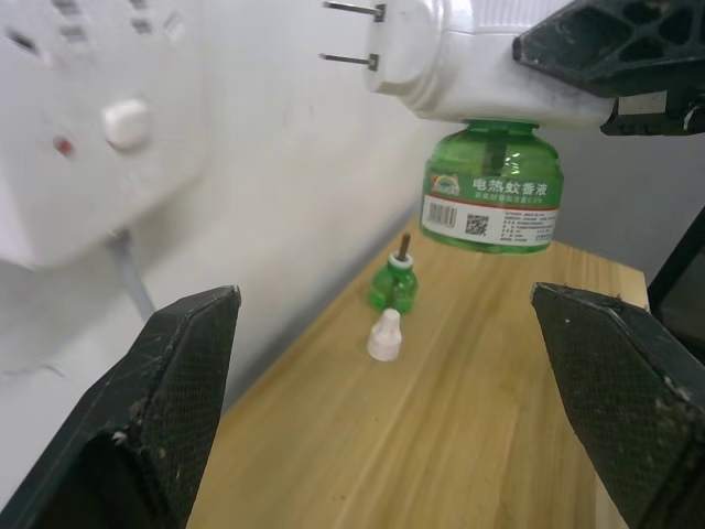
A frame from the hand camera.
Were the wrist camera rolled upside down about its lens axis, would the small white cap at [386, 336] show up to the left or right of the capless green liquid bottle at [492, 182]?
1: right
2: left
1
In the camera's view, should the gripper head right or left to get from the capless green liquid bottle at [492, 182] to the small white cap at [386, 336]?
1: right
2: left
2
Leaving out the nearer of the capless green liquid bottle at [492, 182] and the small white cap at [386, 336] to the camera, is the small white cap at [386, 336] the one left?
1: no
2: yes
2
If the small white cap at [386, 336] and the capless green liquid bottle at [492, 182] swapped places, would the small white cap at [386, 336] look smaller to the camera afterward?
1: yes
2: no
2
